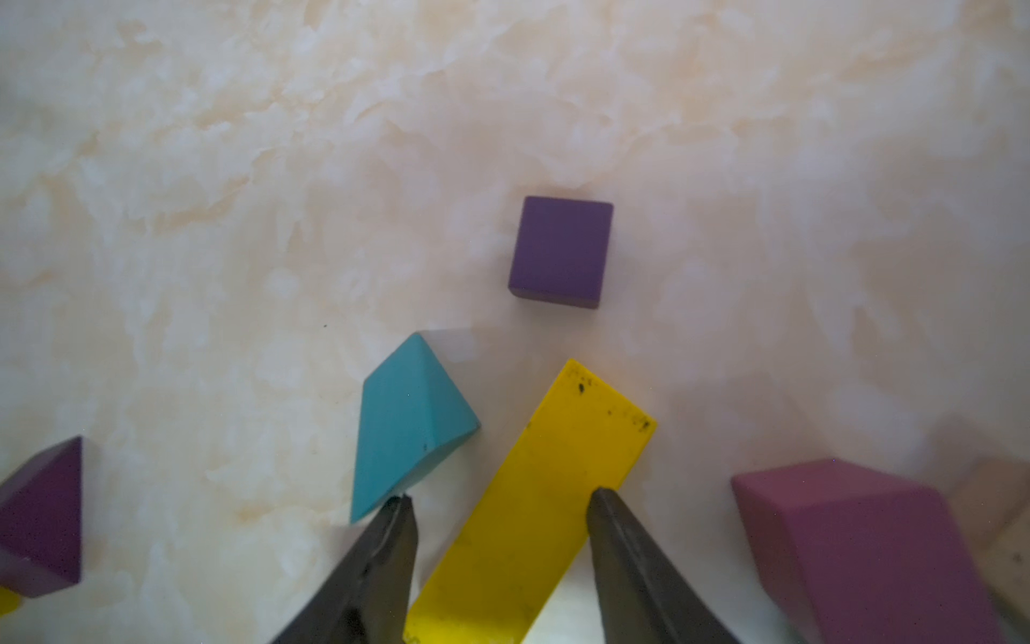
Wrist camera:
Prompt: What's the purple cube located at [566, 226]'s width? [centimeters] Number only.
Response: 2.9

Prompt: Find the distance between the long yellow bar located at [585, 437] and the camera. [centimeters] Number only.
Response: 10.1

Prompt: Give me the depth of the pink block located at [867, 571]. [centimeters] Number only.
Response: 7.3

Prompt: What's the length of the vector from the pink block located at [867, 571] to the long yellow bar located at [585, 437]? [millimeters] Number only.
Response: 60

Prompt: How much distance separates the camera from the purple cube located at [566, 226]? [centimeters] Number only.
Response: 11.6

